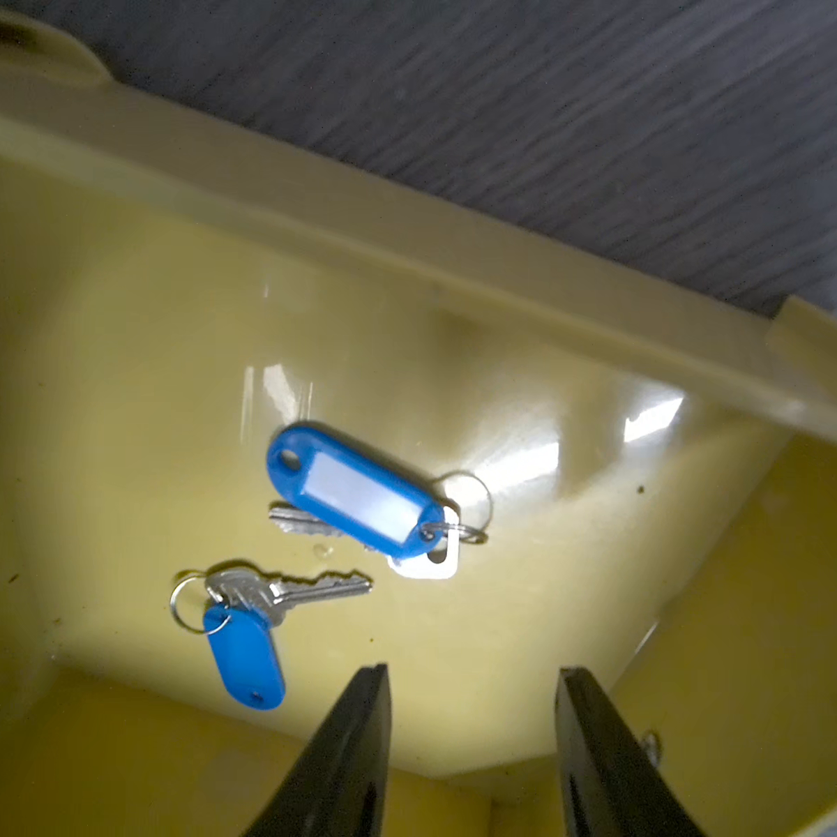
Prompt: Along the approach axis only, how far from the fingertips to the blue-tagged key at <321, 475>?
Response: 39 millimeters

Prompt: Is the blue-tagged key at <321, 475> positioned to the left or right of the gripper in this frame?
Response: Left

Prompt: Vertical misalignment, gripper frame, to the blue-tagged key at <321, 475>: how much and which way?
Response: Up 22 millimeters

